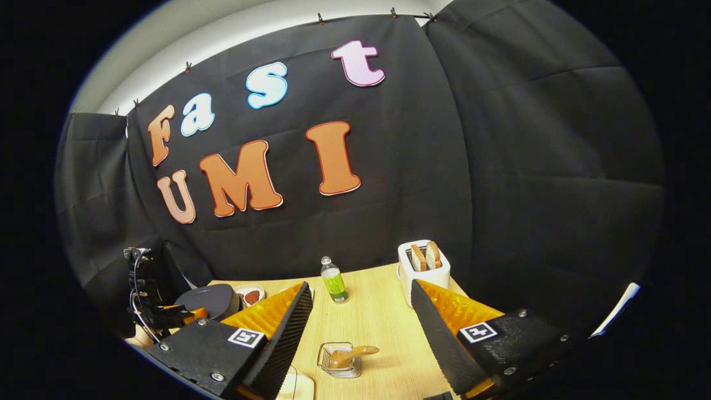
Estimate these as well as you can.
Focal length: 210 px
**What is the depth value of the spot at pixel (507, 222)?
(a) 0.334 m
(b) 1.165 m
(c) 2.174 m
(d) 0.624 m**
d

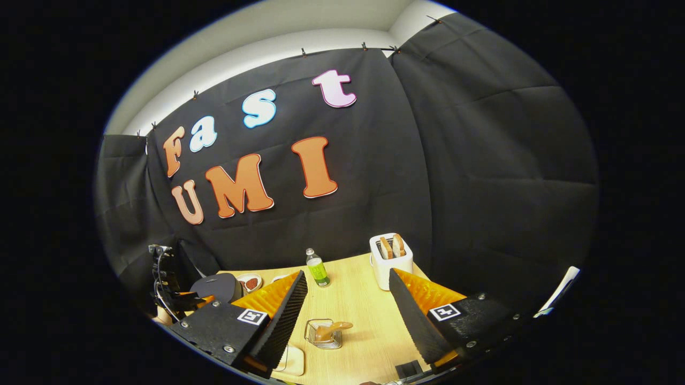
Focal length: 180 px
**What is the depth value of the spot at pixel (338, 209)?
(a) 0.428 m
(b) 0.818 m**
b

